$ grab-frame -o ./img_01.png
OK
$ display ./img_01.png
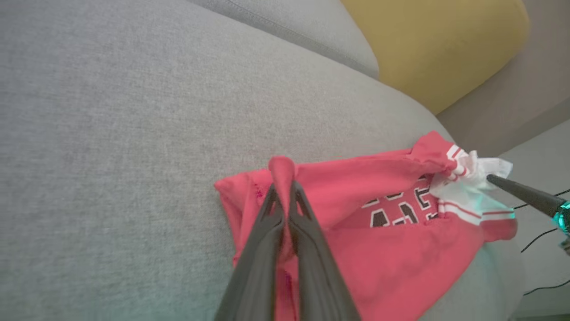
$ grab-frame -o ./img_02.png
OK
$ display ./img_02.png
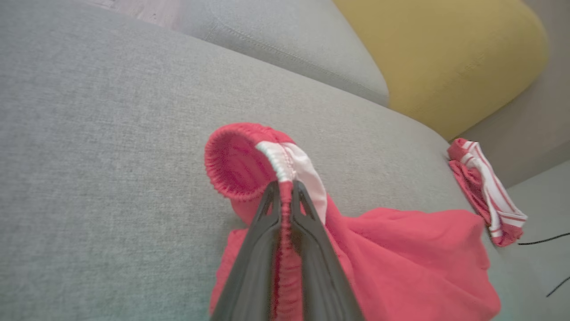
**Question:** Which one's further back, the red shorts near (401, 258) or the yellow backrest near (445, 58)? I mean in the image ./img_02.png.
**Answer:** The yellow backrest.

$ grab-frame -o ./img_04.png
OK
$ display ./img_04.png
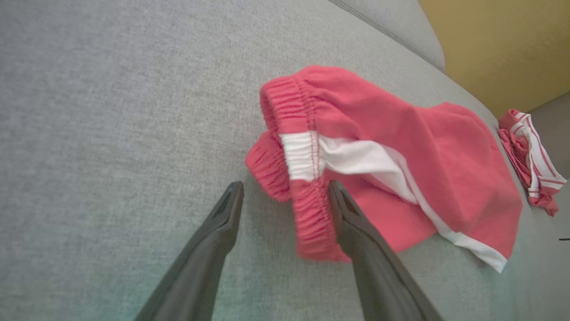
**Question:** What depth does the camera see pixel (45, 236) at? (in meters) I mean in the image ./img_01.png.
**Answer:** Roughly 0.091 m.

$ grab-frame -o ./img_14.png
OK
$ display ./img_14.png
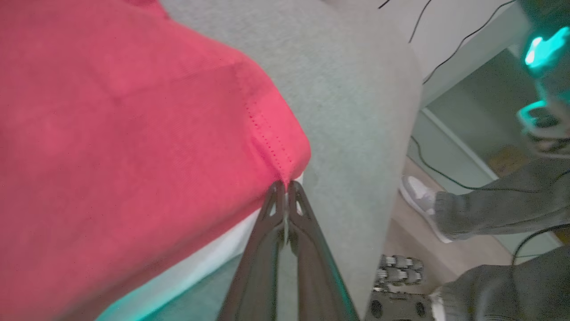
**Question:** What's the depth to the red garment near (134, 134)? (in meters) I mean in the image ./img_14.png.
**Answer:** Roughly 0.081 m.

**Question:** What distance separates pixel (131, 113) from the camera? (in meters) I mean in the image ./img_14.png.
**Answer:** Roughly 0.082 m.

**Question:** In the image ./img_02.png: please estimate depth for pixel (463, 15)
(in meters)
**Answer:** Roughly 0.543 m.

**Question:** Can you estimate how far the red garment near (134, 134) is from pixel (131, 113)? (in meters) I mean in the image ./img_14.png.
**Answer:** Roughly 0.009 m.

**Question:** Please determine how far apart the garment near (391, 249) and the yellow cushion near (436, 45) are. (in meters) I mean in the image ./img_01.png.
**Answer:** Roughly 0.682 m.

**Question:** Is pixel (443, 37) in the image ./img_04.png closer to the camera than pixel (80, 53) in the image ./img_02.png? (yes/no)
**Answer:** No.

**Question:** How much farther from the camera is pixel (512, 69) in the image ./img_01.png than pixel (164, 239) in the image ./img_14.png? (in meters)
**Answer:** 0.574 m.

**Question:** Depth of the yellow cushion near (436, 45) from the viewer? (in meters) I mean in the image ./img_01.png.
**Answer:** Roughly 0.597 m.

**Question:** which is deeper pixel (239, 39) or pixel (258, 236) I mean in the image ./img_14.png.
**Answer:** Pixel (239, 39).

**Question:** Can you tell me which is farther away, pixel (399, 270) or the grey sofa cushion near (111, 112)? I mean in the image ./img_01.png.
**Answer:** Pixel (399, 270).

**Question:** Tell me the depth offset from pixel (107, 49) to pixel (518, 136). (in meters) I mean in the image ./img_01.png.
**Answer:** Roughly 0.520 m.

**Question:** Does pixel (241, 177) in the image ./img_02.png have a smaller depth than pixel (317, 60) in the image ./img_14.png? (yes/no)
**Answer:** Yes.

